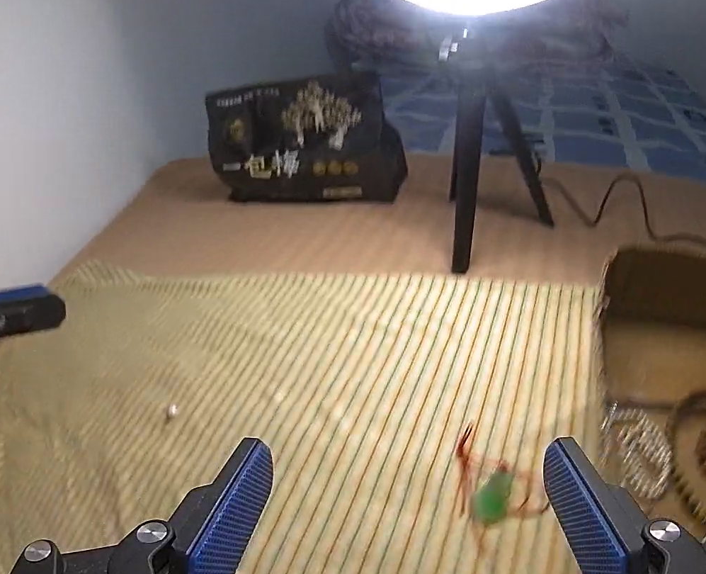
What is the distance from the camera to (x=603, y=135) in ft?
1.946

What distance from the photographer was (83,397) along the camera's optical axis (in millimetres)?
329

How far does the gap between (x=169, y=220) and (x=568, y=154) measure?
557 millimetres

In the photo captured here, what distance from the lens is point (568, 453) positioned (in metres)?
0.092

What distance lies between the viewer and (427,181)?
509mm

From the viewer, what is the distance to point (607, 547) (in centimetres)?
6.1

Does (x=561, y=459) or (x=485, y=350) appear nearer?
(x=561, y=459)

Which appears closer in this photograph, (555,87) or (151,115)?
(151,115)

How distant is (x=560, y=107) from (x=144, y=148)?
2.489ft

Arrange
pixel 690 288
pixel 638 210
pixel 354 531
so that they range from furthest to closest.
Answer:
pixel 638 210, pixel 690 288, pixel 354 531

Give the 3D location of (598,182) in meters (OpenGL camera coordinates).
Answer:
(0.283, 0.130, -0.444)

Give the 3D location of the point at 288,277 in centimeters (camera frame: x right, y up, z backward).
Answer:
(-5.9, 0.9, -39.6)

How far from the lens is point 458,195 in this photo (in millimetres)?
354

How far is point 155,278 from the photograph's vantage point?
1.460ft

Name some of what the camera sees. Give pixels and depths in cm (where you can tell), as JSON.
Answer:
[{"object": "red cord", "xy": [464, 449]}, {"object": "open brown cardboard box", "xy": [701, 289], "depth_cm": 23.4}]

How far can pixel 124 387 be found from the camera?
32.9cm

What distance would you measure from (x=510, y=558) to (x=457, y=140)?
1.050 ft

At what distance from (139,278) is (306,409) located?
0.946 ft
